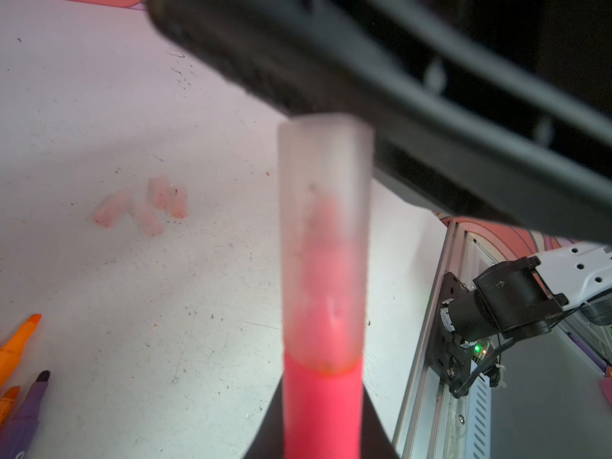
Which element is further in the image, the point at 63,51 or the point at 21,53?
the point at 63,51

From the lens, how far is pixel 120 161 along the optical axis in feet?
0.983

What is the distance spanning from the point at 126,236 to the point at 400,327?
348 millimetres

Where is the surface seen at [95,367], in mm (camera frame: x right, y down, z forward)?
(-156, 96, 201)

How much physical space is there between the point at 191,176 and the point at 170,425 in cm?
24.4

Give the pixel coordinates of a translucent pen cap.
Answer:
(324,238)

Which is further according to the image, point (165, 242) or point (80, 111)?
point (80, 111)

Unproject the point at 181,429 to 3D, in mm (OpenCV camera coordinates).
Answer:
(-94, 143, 204)

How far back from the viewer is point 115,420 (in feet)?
0.629

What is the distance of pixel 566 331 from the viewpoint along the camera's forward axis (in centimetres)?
59.0

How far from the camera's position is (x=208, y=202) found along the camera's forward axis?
324 millimetres

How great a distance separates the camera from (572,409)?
0.439 meters

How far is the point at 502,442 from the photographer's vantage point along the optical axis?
333 mm

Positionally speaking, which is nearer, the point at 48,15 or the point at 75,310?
the point at 75,310

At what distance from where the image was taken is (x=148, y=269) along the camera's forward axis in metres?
0.253

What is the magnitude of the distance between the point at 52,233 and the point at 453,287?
0.542 metres

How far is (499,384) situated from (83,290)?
1.785 feet

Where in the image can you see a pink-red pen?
(322, 409)

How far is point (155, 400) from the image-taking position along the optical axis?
0.677 feet
